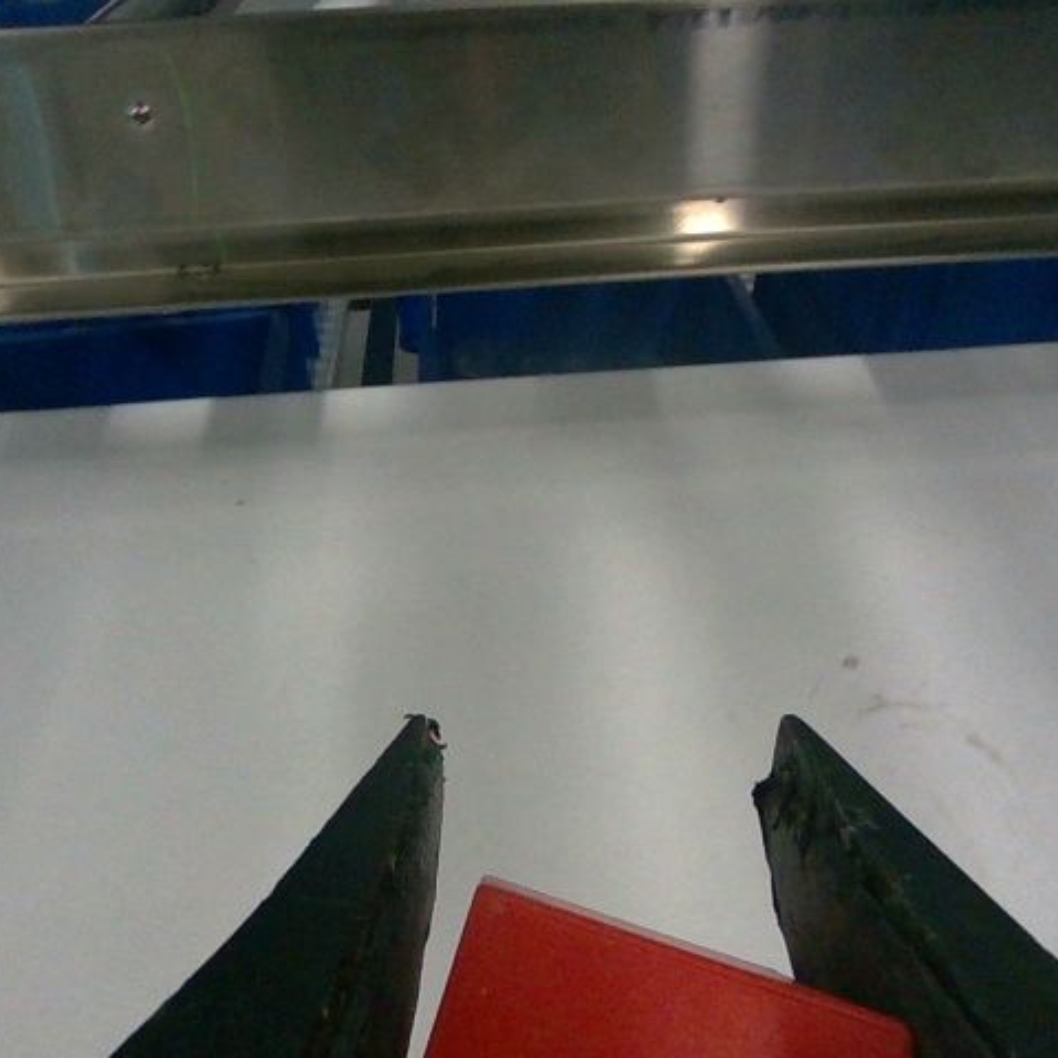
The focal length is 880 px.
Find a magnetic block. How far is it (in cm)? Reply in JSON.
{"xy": [891, 931], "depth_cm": 7.0}
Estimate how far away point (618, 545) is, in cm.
37.8
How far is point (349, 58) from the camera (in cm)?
28.2
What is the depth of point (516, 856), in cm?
29.4
